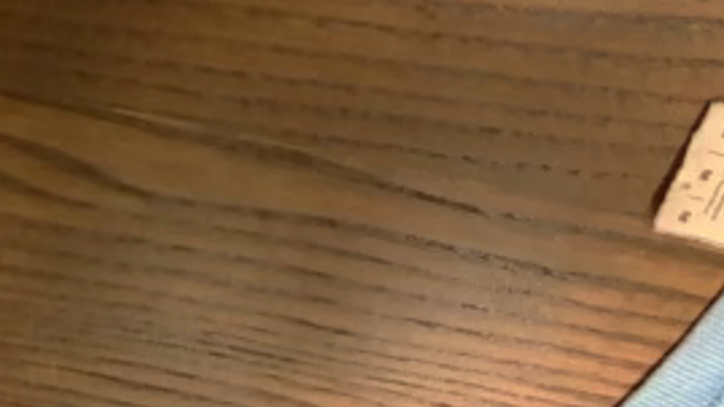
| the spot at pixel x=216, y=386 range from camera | 184 millimeters |
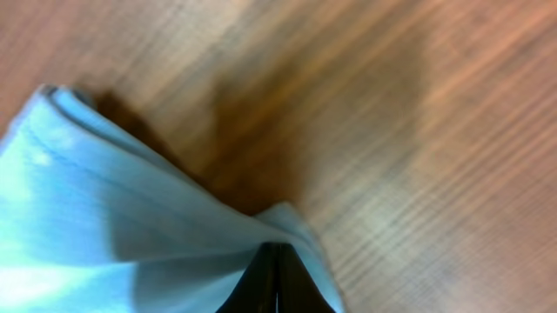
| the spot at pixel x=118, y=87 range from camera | 83 millimeters |
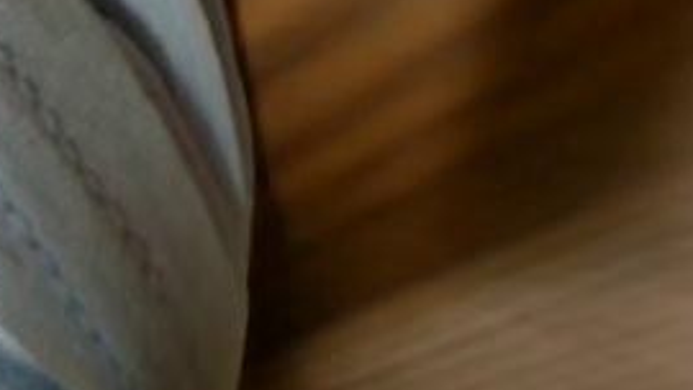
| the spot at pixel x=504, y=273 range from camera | 85 millimeters |
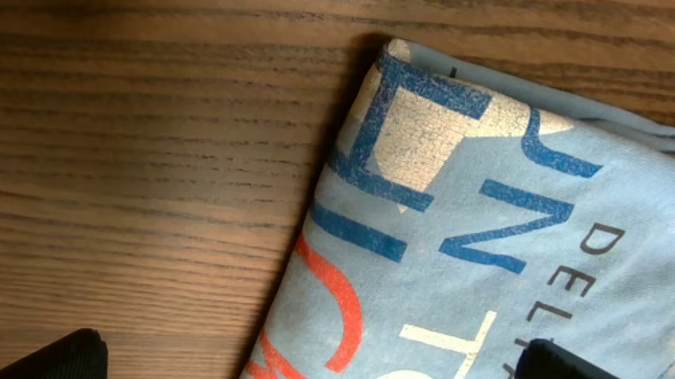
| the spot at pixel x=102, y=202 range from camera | 147 millimeters |
